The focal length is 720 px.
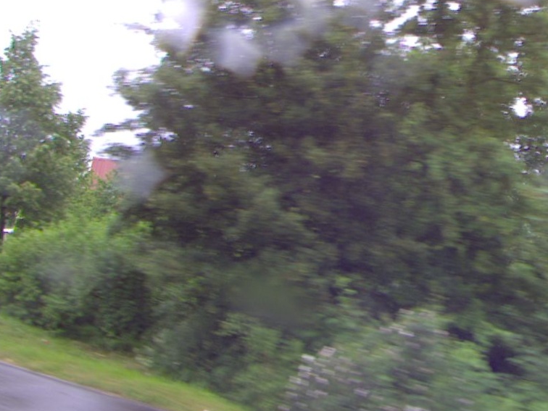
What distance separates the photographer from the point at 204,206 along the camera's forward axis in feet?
32.6

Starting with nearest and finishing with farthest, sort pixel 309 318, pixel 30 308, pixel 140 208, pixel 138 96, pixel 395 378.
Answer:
pixel 395 378
pixel 309 318
pixel 138 96
pixel 140 208
pixel 30 308

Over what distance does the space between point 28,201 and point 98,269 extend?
27.0 feet

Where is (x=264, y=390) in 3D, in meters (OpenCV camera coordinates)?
(-0.11, 2.08, 8.35)

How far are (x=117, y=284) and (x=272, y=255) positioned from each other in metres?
4.21

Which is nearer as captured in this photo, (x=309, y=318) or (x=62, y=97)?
(x=309, y=318)

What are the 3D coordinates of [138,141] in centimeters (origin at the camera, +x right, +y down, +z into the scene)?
(-182, -82, 1043)

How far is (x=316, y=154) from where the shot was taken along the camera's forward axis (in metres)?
9.70

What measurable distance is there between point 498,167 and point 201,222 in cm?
413

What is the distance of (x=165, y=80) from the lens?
9.34m

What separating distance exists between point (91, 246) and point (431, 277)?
19.4 ft

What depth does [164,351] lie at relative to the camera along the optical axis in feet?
39.7

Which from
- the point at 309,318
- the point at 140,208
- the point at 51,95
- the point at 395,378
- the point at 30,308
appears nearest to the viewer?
the point at 395,378

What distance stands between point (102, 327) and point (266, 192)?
17.1 feet

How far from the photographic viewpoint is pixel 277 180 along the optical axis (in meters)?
10.4

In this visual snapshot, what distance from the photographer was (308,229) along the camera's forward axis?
426 inches

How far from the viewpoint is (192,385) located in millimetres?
10405

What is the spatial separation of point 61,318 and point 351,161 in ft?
19.5

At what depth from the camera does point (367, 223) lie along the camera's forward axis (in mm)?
12242

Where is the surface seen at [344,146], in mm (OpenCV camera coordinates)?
(978, -772, 9895)

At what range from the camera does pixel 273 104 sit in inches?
396

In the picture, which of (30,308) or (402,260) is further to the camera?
(30,308)

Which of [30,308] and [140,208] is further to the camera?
[30,308]
